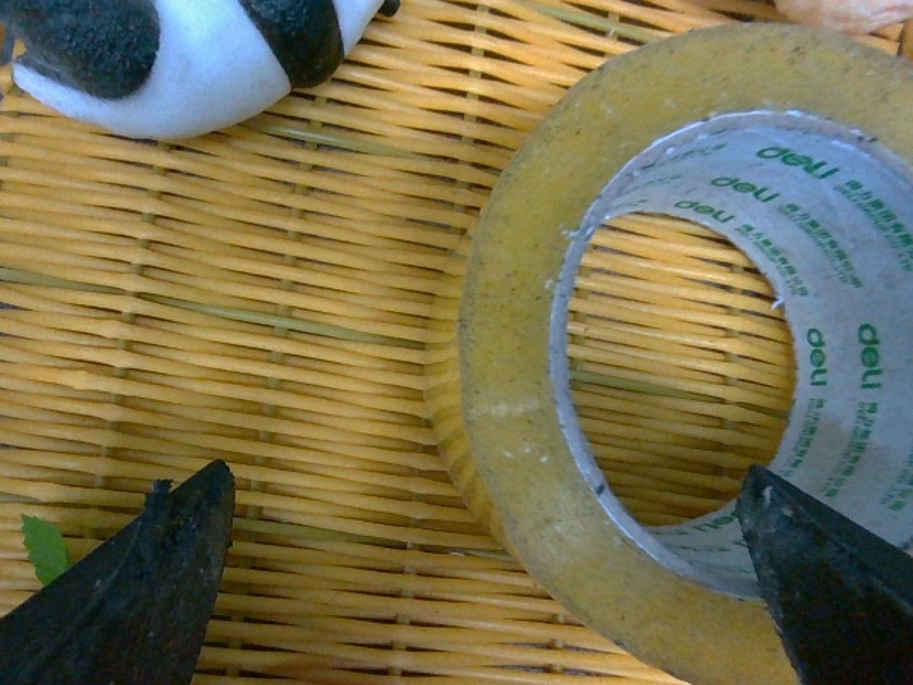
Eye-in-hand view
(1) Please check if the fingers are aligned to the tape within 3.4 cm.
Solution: No
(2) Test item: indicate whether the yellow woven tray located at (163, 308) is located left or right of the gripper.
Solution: Left
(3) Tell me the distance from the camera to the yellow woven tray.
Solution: Approx. 13.0 cm
